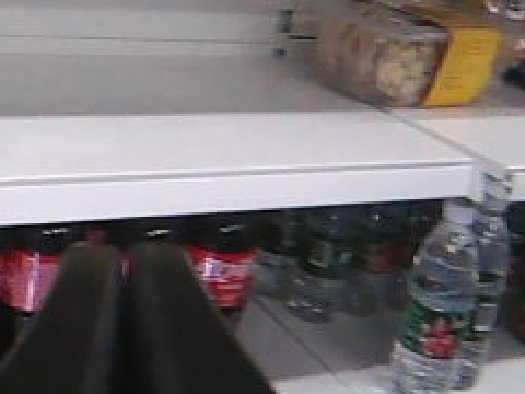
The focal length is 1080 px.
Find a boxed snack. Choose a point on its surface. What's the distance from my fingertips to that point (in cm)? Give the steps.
Where the fingertips would meet: at (126, 326), depth ≈ 12.0 cm
Boxed snack: at (418, 55), depth ≈ 109.8 cm
Forward = object depth - fingertip depth = 109.8 - 12.0 = 97.8 cm
Right of the fingertips ≈ 29.6 cm
Down from the fingertips ≈ -2.9 cm
Distance = sqrt(forward^2 + right^2 + down^2) = sqrt(97.8^2 + 29.6^2 + (-2.9)^2) = 102.2 cm
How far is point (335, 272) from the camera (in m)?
1.276
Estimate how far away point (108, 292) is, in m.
0.103
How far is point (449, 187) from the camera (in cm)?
98.3
